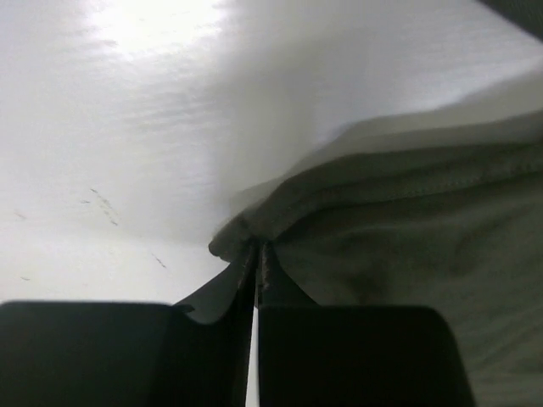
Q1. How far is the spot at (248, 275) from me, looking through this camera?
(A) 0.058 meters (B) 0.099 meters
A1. B

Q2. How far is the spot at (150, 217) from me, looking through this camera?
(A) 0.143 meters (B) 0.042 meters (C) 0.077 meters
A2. A

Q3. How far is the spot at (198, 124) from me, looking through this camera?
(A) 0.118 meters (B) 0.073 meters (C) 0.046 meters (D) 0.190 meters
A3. A

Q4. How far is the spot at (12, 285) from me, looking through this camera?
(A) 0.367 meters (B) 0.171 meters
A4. B

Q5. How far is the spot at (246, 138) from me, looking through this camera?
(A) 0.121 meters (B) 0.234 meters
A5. A

